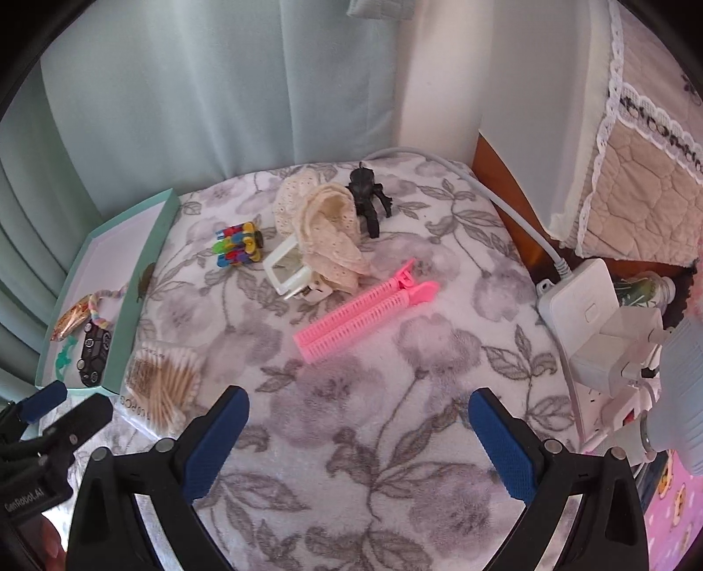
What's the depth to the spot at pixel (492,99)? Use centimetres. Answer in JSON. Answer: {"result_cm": 21.1}
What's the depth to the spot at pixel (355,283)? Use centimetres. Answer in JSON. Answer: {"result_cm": 19.8}
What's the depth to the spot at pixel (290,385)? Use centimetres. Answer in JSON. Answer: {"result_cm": 18.2}
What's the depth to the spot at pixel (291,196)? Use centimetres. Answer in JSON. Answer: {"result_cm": 20.9}
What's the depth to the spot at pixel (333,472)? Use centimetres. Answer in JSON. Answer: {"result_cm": 14.9}
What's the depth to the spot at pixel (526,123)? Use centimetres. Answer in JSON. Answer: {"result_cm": 16.9}
